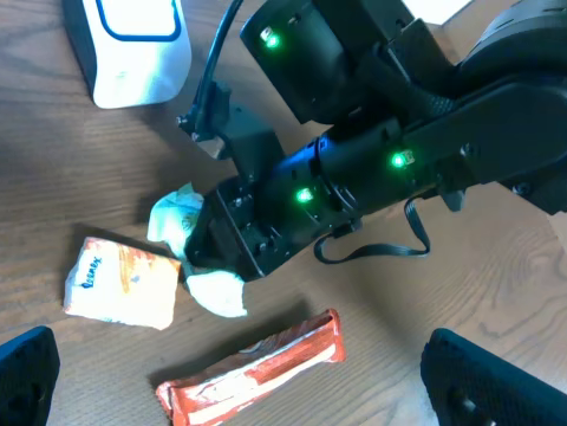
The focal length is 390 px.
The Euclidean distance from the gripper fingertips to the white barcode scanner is 29 cm.
